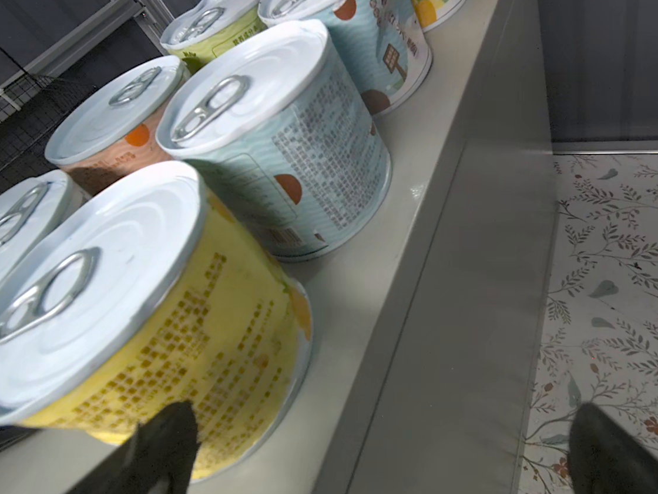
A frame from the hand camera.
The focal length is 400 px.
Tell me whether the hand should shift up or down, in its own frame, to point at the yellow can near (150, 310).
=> up
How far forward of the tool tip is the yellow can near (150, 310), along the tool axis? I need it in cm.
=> 0.8cm
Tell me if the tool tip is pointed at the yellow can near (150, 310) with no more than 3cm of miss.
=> nope
